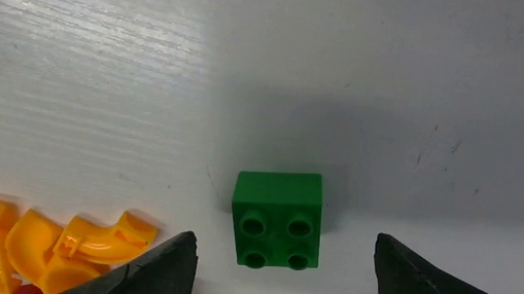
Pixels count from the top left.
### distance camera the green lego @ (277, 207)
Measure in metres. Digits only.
0.140

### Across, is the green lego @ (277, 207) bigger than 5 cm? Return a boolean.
false

